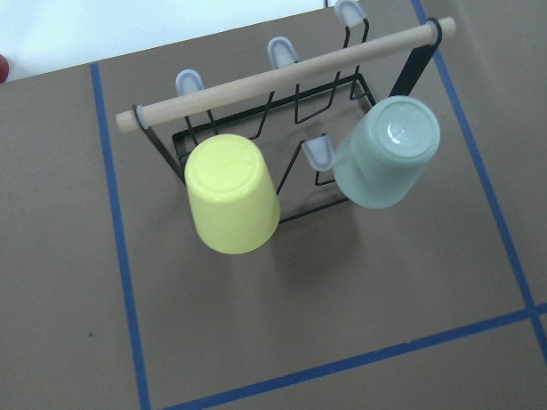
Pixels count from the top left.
Pixel x=246, y=116 lies at roughly 479 mm from the camera.
Taking pixel x=222, y=234 as the reference, pixel x=27, y=172 is farther away by 139 mm.
Pixel x=404, y=143 is at a depth of 304 mm.
The distance between the lens and pixel x=264, y=273 is 438 mm.
